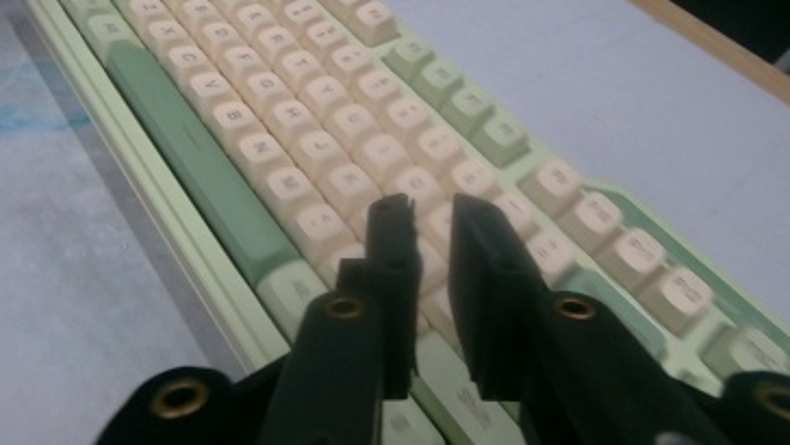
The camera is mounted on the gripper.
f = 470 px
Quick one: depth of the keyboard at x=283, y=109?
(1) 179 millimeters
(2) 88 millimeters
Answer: 1
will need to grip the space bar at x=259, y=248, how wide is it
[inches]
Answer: 0.6 inches
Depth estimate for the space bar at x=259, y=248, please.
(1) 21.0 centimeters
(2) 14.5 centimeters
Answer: 2
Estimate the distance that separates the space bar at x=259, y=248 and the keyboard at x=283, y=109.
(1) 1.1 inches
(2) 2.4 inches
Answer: 2
